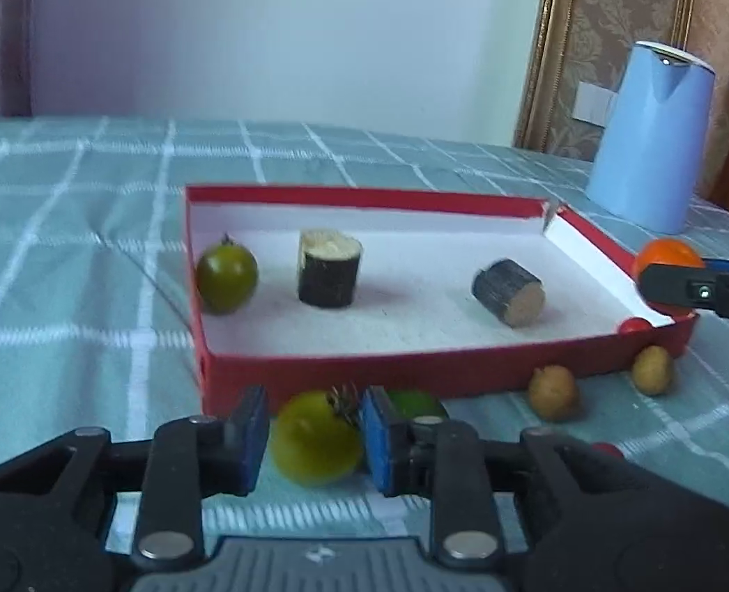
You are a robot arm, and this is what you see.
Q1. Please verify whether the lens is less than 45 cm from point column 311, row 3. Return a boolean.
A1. false

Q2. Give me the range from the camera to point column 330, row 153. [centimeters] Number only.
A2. 58.5

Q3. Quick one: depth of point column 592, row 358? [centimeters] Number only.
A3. 26.6

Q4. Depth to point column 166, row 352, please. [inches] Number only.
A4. 9.3

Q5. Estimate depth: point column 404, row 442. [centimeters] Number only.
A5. 10.5

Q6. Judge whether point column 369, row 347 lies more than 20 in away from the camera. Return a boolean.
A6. false

